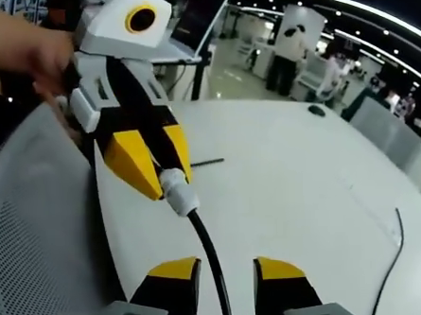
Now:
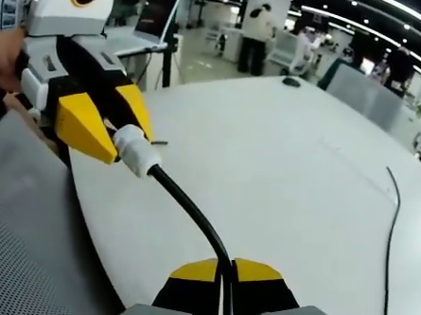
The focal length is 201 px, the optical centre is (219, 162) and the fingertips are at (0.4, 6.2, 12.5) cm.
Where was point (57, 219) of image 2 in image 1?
[75, 214]
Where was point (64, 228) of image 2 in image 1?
[80, 222]
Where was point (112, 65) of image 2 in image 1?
[158, 99]
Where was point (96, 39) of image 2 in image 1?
[144, 65]
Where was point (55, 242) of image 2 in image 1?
[70, 235]
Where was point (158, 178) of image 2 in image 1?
[192, 219]
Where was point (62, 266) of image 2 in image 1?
[72, 256]
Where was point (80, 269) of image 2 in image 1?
[90, 261]
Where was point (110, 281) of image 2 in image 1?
[117, 277]
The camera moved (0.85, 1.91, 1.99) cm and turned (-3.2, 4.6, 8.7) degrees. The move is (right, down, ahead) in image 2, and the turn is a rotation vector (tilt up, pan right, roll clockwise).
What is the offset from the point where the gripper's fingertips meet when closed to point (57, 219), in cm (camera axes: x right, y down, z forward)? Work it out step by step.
Match in image 1: (75, 214)
Lens distortion: too large to triangulate
Depth ≈ 21.8 cm
Right of the camera ≈ -24.2 cm
Down from the camera ≈ 8.6 cm
Offset = (right, down, depth) − fingertips = (-24.2, 8.6, 21.8) − (0.4, 6.2, 12.5) = (-24.6, 2.4, 9.3) cm
Between the fingers? no
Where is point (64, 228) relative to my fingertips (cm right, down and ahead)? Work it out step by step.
Match in image 1: (80, 222)
Lens distortion: too large to triangulate
Depth ≈ 22.1 cm
Right of the camera ≈ -23.0 cm
Down from the camera ≈ 9.8 cm
Offset = (right, down, depth) − fingertips = (-23.0, 9.8, 22.1) − (0.4, 6.2, 12.5) = (-23.4, 3.6, 9.6) cm
Between the fingers? no
